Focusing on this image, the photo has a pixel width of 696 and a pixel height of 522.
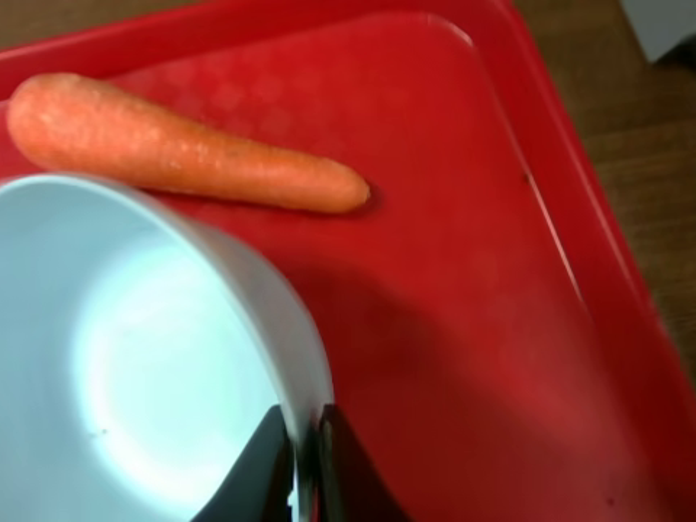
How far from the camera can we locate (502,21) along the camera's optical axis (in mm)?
199

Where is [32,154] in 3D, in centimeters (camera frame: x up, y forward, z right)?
(3.7, 15.5, -11.0)

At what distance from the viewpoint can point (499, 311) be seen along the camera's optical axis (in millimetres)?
180

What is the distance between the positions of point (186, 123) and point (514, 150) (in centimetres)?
13.0

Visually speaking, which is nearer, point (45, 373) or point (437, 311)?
point (45, 373)

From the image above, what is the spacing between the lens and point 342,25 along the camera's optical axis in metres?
0.209

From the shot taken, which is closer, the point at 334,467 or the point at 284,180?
the point at 334,467

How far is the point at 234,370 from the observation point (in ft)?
0.407

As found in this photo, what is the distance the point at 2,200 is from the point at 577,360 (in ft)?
0.616

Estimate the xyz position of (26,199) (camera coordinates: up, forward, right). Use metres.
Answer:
(0.015, 0.110, -0.080)

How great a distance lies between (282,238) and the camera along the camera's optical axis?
18.3 centimetres

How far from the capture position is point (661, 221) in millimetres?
195

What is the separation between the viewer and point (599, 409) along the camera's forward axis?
0.172 meters

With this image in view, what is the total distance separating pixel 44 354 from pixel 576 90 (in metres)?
0.226

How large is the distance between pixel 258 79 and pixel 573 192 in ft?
0.442

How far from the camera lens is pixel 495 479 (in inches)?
6.47

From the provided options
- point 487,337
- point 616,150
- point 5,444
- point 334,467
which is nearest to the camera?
point 334,467

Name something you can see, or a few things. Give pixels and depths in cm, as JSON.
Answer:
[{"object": "red tray", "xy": [454, 290], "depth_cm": 18.1}, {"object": "carrot", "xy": [179, 145], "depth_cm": 16.0}]
